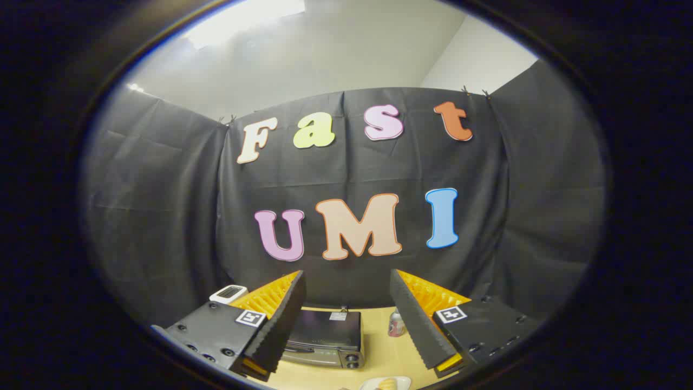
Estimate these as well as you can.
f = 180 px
dark panel visible? Yes or no? -> yes
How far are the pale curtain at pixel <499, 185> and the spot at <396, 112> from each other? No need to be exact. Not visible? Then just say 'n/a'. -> n/a
